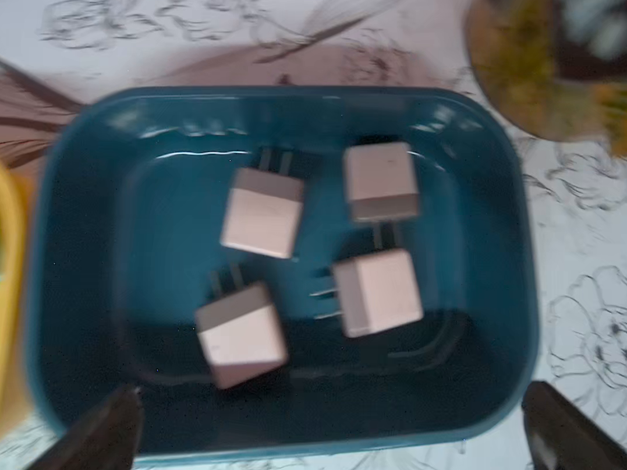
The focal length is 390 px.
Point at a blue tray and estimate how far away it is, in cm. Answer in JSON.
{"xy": [428, 382], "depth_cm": 23.8}
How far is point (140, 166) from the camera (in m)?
0.255
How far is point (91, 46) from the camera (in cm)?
27.1
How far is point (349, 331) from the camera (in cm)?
23.3
